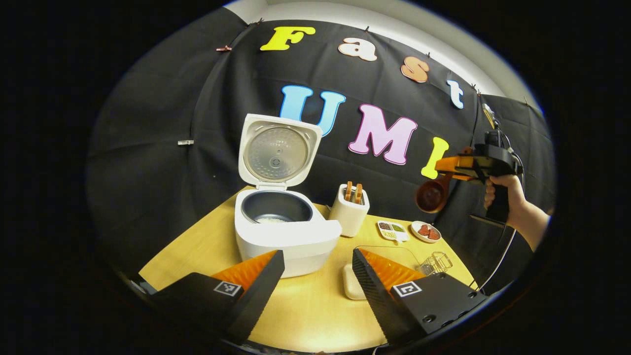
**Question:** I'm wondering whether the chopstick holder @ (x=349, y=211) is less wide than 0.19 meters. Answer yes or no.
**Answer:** Yes

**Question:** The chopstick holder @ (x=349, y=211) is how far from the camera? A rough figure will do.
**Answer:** Measured from the camera, the chopstick holder @ (x=349, y=211) is 0.53 meters away.

